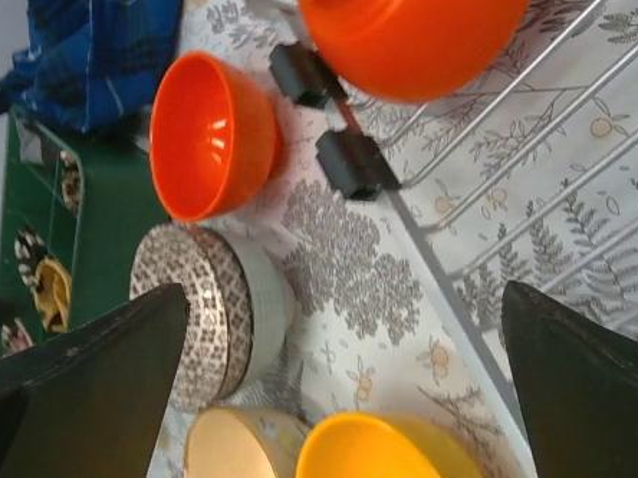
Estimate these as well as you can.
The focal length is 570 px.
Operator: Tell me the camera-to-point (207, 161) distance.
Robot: Approx. 0.405 m
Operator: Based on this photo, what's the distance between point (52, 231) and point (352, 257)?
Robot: Approx. 0.350 m
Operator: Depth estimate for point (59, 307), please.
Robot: Approx. 0.548 m
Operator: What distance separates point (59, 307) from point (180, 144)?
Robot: Approx. 0.242 m
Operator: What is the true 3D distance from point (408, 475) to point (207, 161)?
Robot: Approx. 0.246 m
